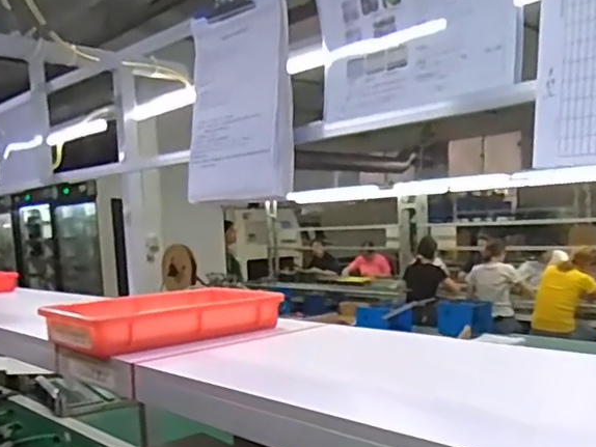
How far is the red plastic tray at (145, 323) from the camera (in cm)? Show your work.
Edges: (47, 335), (279, 307)
Real size: about 41.9 cm
Size in the image = sqrt((279 - 47)^2 + (335 - 307)^2) = 234 px
Focal length: about 630 px
Distance from the camera = focal length * real size / size in the image = 630 * 41.9 / 234 = 112.8 cm
